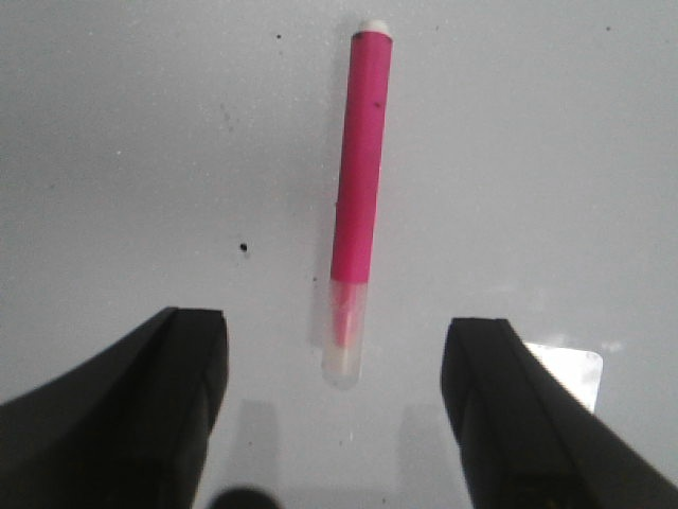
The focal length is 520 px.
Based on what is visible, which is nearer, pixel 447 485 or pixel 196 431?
pixel 196 431

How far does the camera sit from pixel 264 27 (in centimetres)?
20.5

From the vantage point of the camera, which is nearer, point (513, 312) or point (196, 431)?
point (196, 431)

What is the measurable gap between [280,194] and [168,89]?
0.197 ft

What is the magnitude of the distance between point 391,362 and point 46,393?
0.149 metres

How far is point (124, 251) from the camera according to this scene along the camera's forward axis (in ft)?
0.683

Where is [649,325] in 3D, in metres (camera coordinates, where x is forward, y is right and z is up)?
(0.209, 0.124, -0.037)

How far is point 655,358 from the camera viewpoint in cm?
20.9

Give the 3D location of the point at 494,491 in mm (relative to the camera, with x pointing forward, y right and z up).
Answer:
(78, 23, -39)

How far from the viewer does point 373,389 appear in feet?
0.688

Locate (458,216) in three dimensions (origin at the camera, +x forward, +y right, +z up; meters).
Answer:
(0.207, 0.047, 0.006)

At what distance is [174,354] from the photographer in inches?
3.76

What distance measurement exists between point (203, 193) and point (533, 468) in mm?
165

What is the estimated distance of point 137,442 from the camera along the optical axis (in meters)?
0.075

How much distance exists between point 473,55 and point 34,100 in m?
0.174

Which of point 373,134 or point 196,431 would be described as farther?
point 373,134

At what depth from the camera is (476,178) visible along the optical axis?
0.678 ft

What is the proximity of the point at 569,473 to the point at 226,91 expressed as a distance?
0.585ft

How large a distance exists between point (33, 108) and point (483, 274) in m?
0.190

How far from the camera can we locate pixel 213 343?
0.329 feet

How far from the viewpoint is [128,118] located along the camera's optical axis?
0.207 metres
